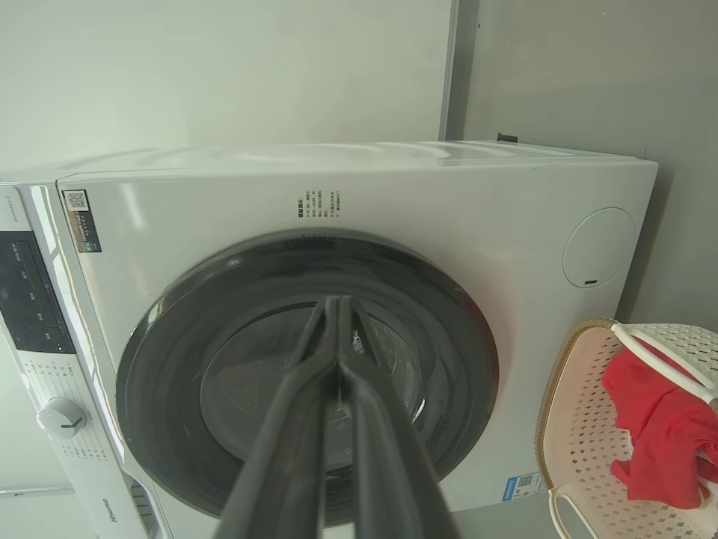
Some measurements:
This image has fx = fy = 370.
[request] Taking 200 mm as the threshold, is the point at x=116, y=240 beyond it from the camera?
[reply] yes
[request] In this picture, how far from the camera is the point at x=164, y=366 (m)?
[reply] 0.423 m
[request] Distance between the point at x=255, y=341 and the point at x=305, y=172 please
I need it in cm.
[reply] 21.8 cm
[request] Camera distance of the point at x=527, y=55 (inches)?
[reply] 30.5 in
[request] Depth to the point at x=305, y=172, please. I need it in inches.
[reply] 16.0 in
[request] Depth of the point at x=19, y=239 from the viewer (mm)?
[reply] 409 mm
